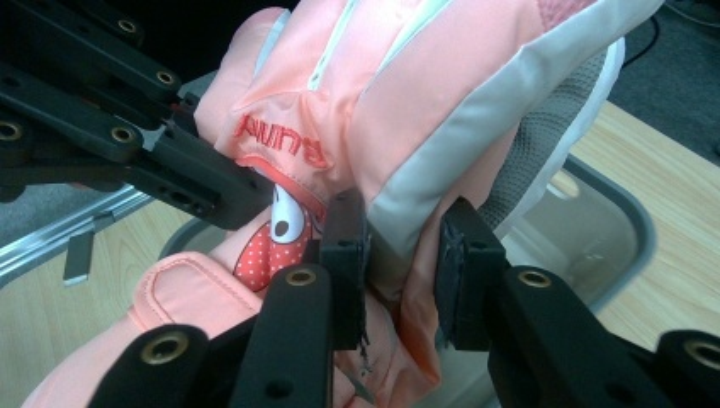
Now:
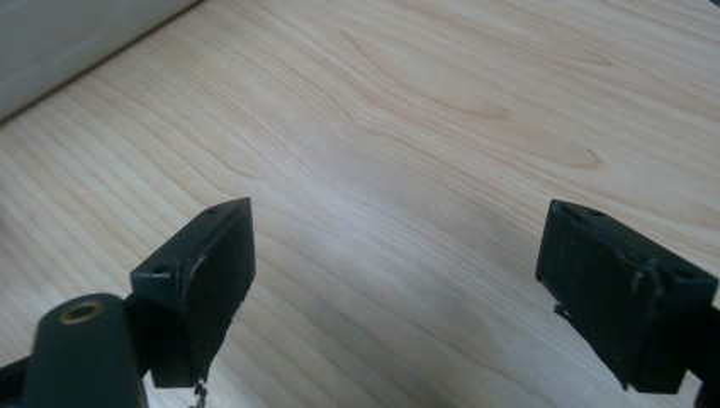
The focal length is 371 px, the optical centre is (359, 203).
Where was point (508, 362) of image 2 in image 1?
out of view
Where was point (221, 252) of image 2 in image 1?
on the gripper
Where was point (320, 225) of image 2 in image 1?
out of view
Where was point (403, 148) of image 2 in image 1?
out of view
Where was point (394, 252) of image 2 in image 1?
out of view
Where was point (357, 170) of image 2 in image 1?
out of view
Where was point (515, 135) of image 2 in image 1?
out of view
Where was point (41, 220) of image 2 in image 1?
out of view
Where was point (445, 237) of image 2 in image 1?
out of view
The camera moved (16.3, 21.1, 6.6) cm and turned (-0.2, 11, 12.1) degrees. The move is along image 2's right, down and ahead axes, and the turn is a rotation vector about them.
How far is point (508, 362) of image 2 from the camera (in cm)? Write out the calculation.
Match in image 1: out of view, so can't triangulate
Depth ≈ 11.5 cm
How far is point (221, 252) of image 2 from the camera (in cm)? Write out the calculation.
Match in image 1: it moves with the camera, so can't triangulate
Depth ≈ 7.8 cm
